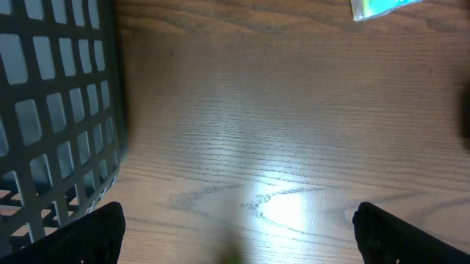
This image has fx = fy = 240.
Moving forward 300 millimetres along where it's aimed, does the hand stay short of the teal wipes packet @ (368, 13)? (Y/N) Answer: N.
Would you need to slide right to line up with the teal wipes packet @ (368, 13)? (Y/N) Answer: Y.
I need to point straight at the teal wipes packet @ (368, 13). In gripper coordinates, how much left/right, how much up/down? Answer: 115 millimetres to the right, 75 millimetres up.
